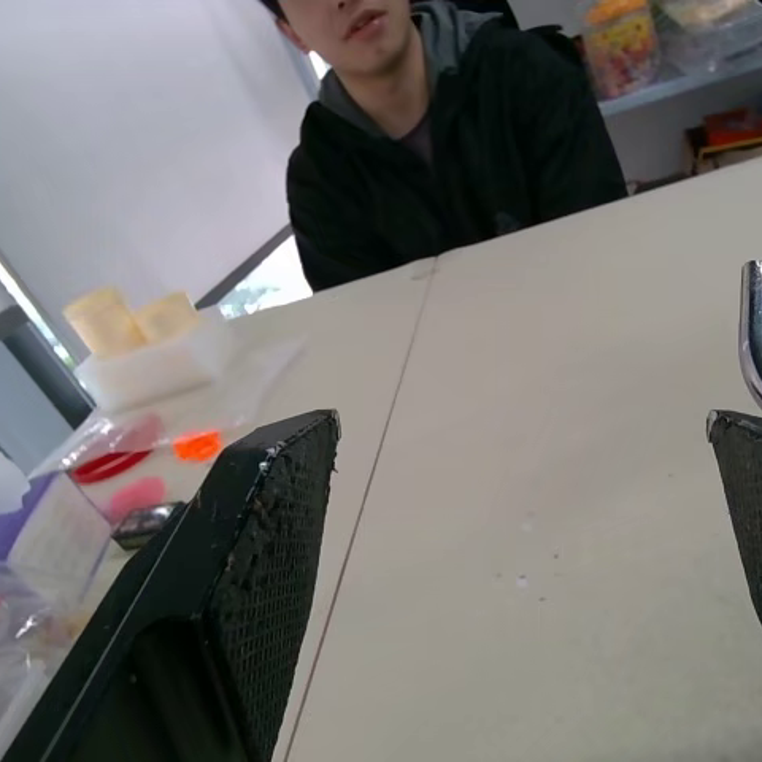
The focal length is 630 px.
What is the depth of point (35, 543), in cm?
34.5
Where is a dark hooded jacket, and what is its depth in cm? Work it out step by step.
Pixel: (523, 151)
Edge pixels: (287, 172), (586, 80)
Size in pixels = √((586 - 287)² + (172 - 80)²) = 313 px
True size ≈ 43.6 cm
Depth = focal length × true size / size in pixels = 630 × 43.6 / 313 = 87.8 cm
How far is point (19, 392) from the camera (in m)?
0.868
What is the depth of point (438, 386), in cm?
46.4
